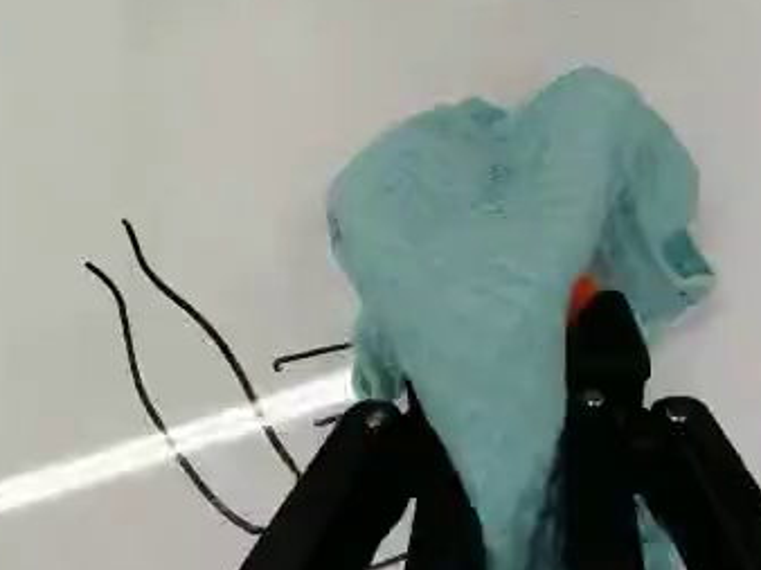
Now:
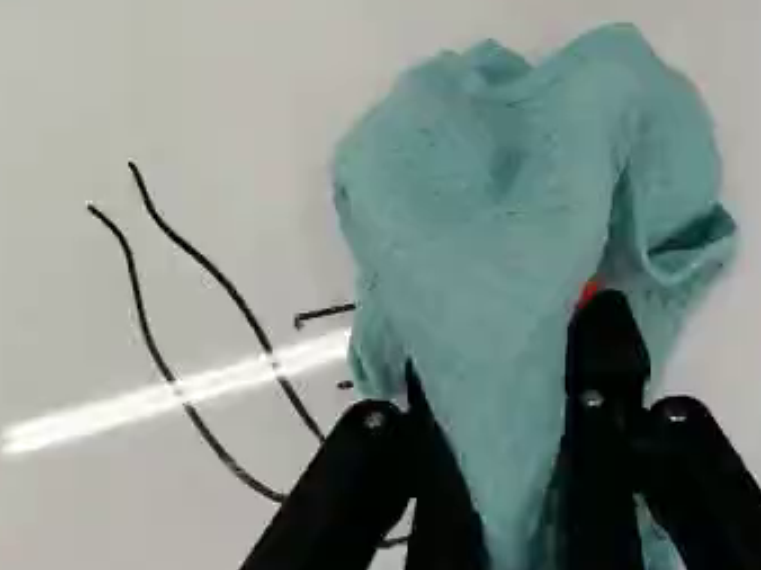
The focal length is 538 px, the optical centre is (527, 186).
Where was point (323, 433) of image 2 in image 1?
[299, 468]
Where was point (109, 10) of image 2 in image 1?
[107, 80]
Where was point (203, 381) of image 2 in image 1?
[193, 431]
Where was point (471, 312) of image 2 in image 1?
moved
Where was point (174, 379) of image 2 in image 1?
[165, 429]
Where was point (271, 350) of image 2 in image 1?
[255, 398]
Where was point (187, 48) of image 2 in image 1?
[179, 114]
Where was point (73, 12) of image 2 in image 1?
[74, 83]
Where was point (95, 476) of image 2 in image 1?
[88, 514]
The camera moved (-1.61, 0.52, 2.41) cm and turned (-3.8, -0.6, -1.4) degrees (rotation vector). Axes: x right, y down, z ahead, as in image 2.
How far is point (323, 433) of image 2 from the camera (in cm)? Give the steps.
Same point in image 1: (299, 468)
Lens distortion: small
Corrected for the turn = (299, 468) rotated by (3.8, 0.6, 1.4) degrees = (306, 418)
Disparity in x = 306 - 323 = -17 px
Pixels from centre = 306 - 527 = -221 px
Depth = (focal length * move right - pixels from centre * move ahead) / disparity = (538 * (-1.61) - (-221) * 2.41) / (-17) = (-866.18 - (-532.61)) / (-17) = -333.57 / (-17) = 19.6 cm
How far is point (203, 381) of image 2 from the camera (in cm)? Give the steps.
Same point in image 1: (193, 431)
Lens distortion: small
Corrected for the turn = (193, 431) rotated by (3.8, 0.6, 1.4) degrees = (204, 380)
Disparity in x = 204 - 203 = 1 px, too small to triangulate
Depth: about 19.9 cm
